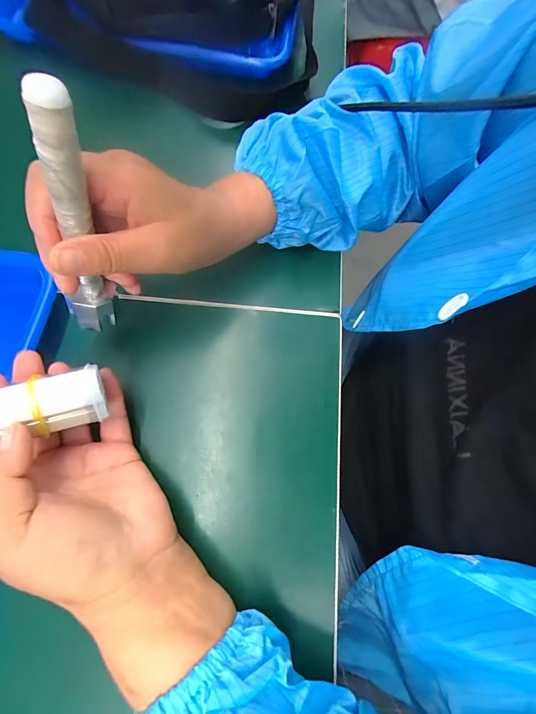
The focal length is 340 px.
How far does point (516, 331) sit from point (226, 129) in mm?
340

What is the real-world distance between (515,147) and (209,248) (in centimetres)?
18.1

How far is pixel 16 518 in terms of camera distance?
0.160 m

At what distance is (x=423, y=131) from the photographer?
252mm

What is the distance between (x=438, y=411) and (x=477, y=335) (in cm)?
5.2

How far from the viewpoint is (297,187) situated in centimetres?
24.5

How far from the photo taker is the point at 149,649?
0.170 m

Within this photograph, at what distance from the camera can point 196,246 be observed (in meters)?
0.218

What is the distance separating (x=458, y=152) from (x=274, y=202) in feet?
0.423

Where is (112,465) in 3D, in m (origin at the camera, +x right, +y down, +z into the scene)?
(-0.102, 0.071, 0.223)

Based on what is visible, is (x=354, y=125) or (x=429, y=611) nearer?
(x=429, y=611)

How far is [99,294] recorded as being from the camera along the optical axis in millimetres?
227

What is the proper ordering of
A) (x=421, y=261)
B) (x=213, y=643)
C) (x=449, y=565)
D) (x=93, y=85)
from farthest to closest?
(x=93, y=85), (x=421, y=261), (x=213, y=643), (x=449, y=565)

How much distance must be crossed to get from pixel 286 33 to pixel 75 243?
14.69 inches

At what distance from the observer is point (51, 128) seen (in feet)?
0.450

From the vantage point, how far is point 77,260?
179 millimetres

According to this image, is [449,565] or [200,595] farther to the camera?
[200,595]

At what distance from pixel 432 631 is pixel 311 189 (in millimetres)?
285

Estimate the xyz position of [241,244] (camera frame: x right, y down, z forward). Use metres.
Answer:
(-0.021, -0.087, 0.262)

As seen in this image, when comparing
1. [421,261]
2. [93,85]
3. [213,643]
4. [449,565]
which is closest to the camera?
[449,565]

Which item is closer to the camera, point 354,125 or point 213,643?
point 213,643

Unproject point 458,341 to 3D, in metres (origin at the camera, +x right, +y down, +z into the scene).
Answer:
(0.114, -0.009, 0.204)

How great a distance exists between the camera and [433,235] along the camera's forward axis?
24.3 centimetres
